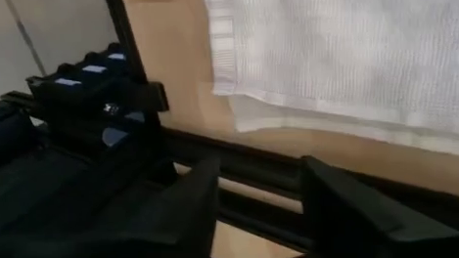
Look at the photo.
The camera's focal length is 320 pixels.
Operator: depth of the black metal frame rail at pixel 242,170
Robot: 23.7 centimetres
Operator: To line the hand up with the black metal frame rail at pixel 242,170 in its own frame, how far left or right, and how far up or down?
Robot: 0.3 centimetres left, 6.5 centimetres down
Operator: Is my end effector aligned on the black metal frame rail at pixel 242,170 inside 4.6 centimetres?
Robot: no
